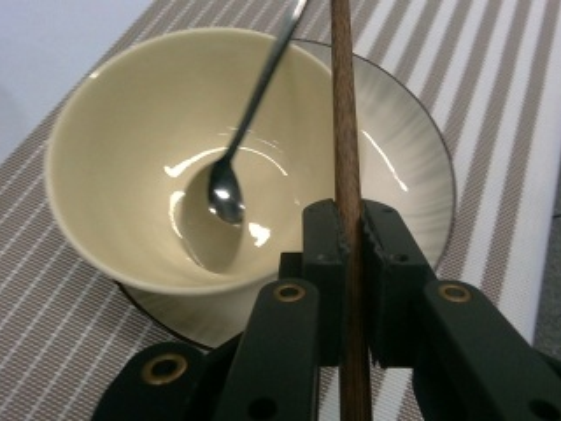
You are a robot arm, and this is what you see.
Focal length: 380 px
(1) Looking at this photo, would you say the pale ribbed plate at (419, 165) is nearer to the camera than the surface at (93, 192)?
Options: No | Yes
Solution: No
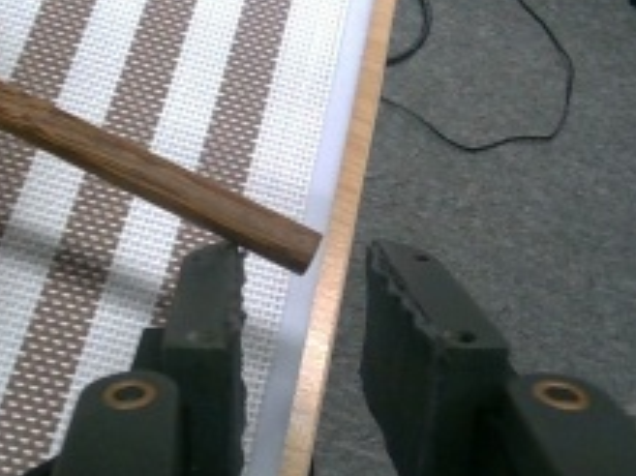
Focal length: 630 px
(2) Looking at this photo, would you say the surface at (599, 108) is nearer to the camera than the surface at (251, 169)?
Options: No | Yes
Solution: No
